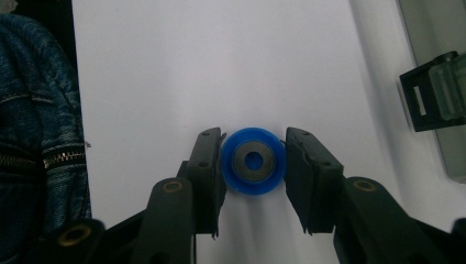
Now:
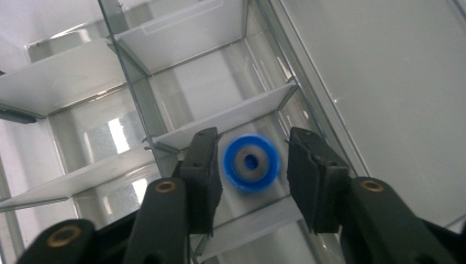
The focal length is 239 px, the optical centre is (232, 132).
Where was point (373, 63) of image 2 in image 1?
out of view
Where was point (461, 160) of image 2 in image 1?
out of view
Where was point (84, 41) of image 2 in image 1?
out of view
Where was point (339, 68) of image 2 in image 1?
out of view
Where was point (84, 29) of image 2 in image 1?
out of view
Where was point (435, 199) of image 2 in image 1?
out of view
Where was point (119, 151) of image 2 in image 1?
out of view
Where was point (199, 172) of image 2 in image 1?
on the gripper
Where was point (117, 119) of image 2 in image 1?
out of view
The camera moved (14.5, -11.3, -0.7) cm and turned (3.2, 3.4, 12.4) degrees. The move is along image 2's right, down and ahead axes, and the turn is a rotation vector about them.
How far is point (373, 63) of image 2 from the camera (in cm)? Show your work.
In image 1: out of view, so can't triangulate
Estimated depth ~ 13.8 cm
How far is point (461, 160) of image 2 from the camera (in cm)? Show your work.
In image 1: out of view, so can't triangulate
Estimated depth ~ 12.9 cm
